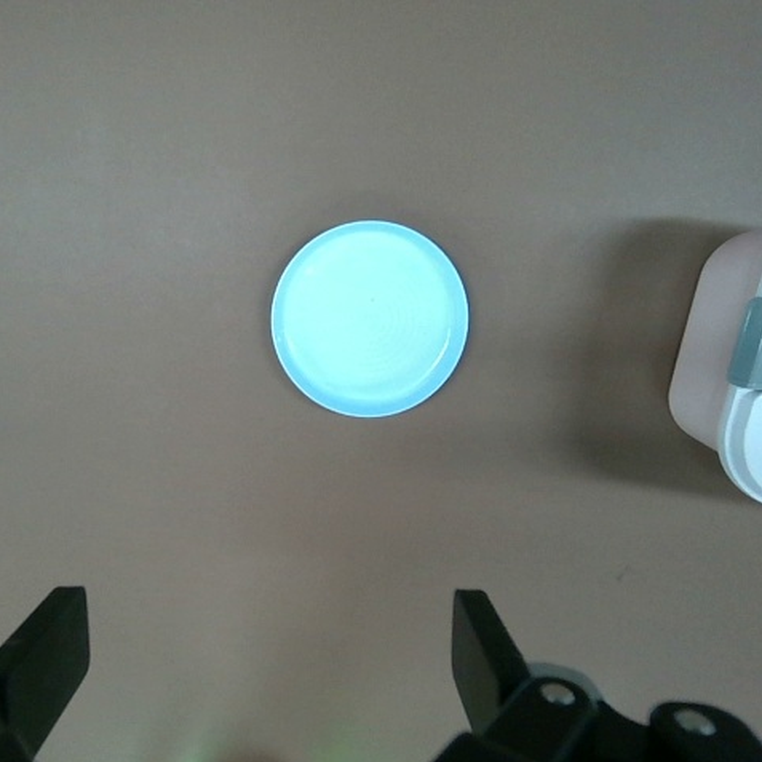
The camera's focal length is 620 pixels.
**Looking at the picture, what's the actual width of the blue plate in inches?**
About 7.4 inches.

